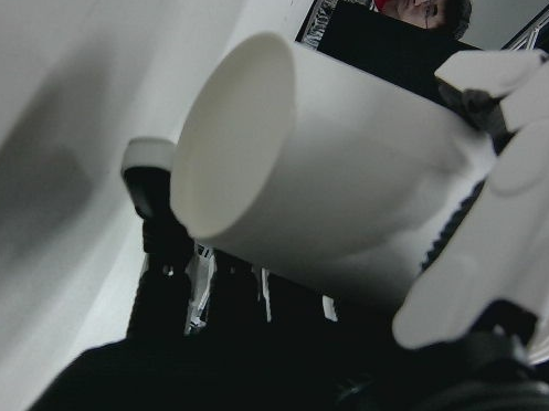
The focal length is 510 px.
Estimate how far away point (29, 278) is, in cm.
15.5
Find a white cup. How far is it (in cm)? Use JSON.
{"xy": [317, 172], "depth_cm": 10.5}
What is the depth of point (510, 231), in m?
0.083
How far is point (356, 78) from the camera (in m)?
0.115
